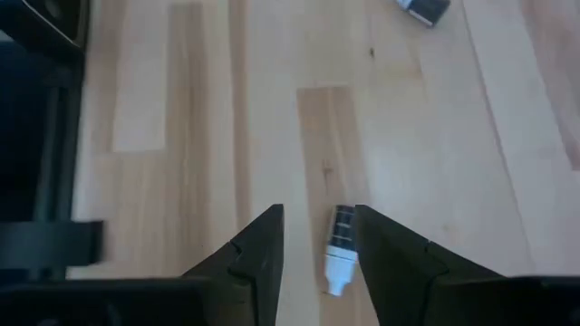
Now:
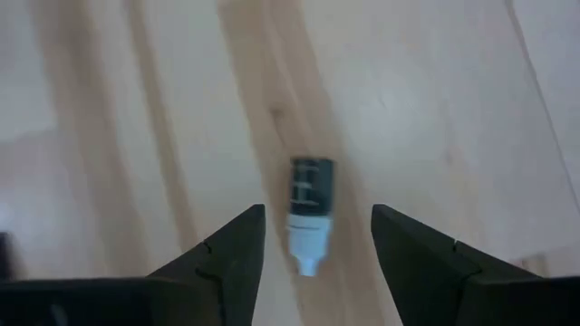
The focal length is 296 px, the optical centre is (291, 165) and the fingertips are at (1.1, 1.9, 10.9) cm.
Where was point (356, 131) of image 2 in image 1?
[382, 194]
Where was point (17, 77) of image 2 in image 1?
[145, 106]
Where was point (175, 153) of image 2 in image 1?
[248, 183]
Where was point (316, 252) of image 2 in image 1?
[344, 277]
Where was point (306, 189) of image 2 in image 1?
[345, 228]
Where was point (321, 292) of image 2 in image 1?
[343, 309]
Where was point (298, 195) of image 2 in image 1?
[338, 232]
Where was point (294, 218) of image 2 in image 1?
[332, 248]
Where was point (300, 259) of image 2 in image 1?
[332, 281]
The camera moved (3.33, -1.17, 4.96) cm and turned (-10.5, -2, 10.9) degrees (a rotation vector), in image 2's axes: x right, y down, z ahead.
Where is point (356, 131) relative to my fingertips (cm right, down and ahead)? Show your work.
Match in image 1: (382, 194)
Lens distortion: small
Without the rotation = (382, 194) rotated by (10.5, 2, -10.9) degrees = (393, 121)
Shift in x = 393 - 356 = 37 px
Pixels from centre = 393 - 291 = 102 px
Depth = (focal length * move right - pixels from centre * move ahead) / shift = (296 * 3.33 - 102 * 4.96) / 37 = (985.68 - 505.92) / 37 = 479.76 / 37 = 13.0 cm
Right of the camera = (x - centre x) * depth / focal length = (356 - 291) * 13.0 / 296 = 2.9 cm
Down from the camera = (y - centre y) * depth / focal length = (131 - 165) * 13.0 / 296 = -1.5 cm
Offset = (right, down, depth) - fingertips = (2.9, -1.5, 13.0) - (1.1, 1.9, 10.9) = (1.8, -3.4, 2.1) cm
Between the fingers? no
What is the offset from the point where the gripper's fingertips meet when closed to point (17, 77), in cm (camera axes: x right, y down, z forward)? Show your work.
Match in image 1: (145, 106)
Lens distortion: small
Without the rotation = (145, 106) rotated by (10.5, 2, -10.9) degrees = (137, 78)
Shift in x = 137 - 17 = 120 px
Pixels from centre = 137 - 291 = -154 px
Depth = (focal length * move right - pixels from centre * move ahead) / shift = (296 * 3.33 - (-154) * 4.96) / 120 = (985.68 - (-763.84)) / 120 = 1749.52 / 120 = 14.6 cm
Right of the camera: about -13.7 cm
Down from the camera: about -4.4 cm
Offset = (right, down, depth) - fingertips = (-13.7, -4.4, 14.6) - (1.1, 1.9, 10.9) = (-14.8, -6.3, 3.7) cm
Between the fingers? no
